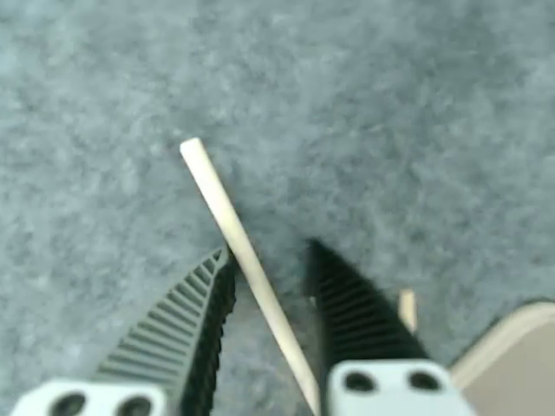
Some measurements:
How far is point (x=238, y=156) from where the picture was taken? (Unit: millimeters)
It's 110 mm away.
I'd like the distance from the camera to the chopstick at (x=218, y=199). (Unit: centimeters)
11.2 cm.
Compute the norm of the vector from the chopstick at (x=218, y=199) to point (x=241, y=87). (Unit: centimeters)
About 3.2 cm, straight-line.
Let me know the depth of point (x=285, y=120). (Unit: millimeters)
Depth: 107 mm.
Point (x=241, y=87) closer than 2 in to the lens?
No.
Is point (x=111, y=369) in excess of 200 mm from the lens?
No.
